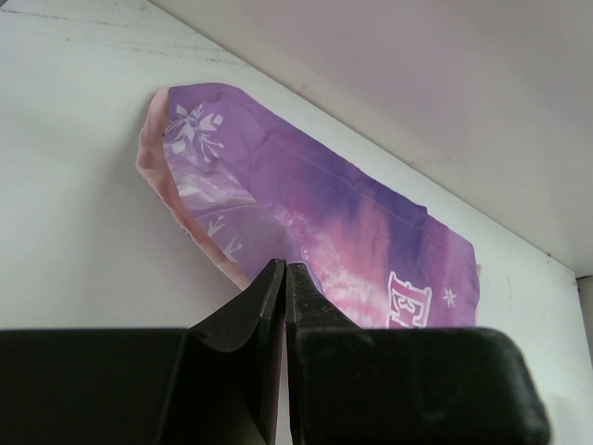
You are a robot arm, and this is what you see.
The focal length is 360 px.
[INFO] the surface at (192, 159) distance from the surface at (572, 335): 0.814 m.
[INFO] viewer distance to the surface at (572, 335): 0.736 m.
[INFO] depth of the surface at (89, 193): 0.347 m.
